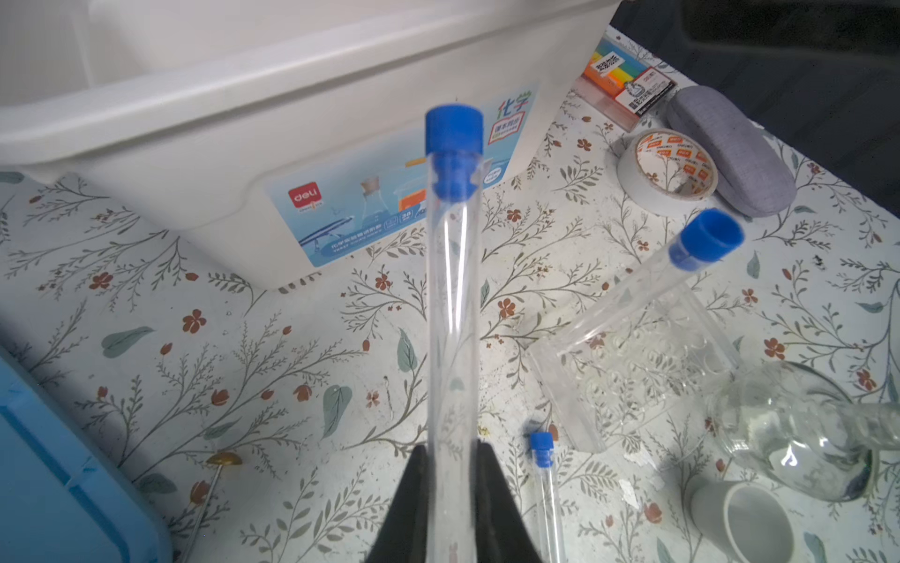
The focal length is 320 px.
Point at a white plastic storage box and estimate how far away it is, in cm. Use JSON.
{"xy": [164, 80], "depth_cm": 9.9}
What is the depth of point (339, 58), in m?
0.114
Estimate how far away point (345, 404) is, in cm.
22.7
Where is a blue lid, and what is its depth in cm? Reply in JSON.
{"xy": [710, 235], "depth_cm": 10.6}
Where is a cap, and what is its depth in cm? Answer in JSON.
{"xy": [542, 438], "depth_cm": 21.7}
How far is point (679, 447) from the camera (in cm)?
23.6
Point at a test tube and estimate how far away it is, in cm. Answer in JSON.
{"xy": [454, 124], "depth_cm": 7.6}
